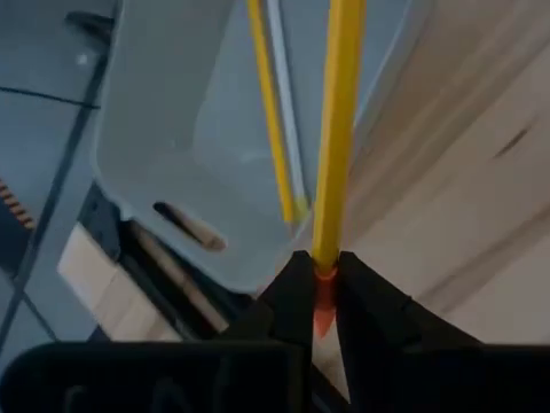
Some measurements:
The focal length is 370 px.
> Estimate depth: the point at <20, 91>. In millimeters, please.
1941
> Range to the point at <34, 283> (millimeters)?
2260
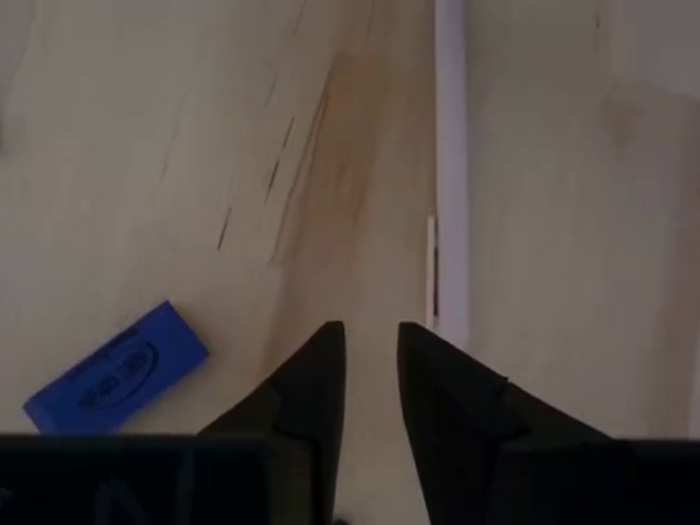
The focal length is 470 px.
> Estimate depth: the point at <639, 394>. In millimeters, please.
156
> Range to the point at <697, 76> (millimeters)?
173
